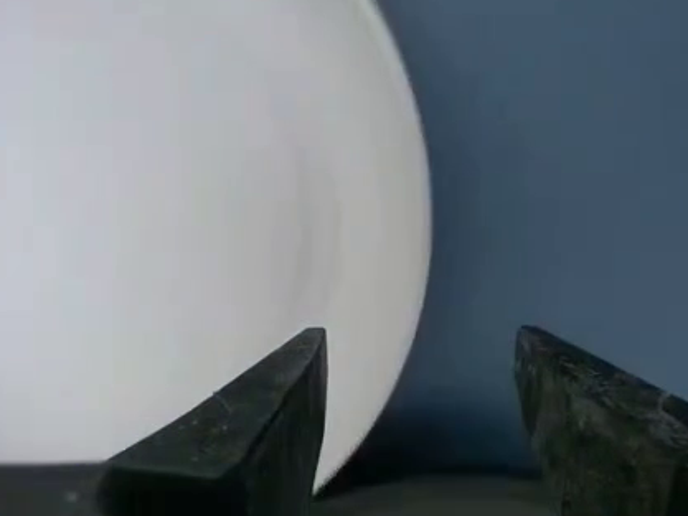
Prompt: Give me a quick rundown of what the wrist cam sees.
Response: A large, pale round plate or shallow dish fills the left side and is cut off by the frame, with a plain blue surface to its right. Two gripper fingers poke in from the bottom, the left one overlapping the dish. The dish looks empty in the part that's visible.

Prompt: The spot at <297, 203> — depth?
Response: 14.6 cm

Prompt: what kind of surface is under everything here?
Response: A plain, flat blue surface.

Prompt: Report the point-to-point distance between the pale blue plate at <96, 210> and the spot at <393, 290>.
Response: 8.4 cm

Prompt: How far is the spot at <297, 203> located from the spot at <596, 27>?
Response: 8.9 cm

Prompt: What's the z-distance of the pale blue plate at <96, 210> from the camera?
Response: 15.0 cm

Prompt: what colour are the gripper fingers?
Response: They're dark, close to black.

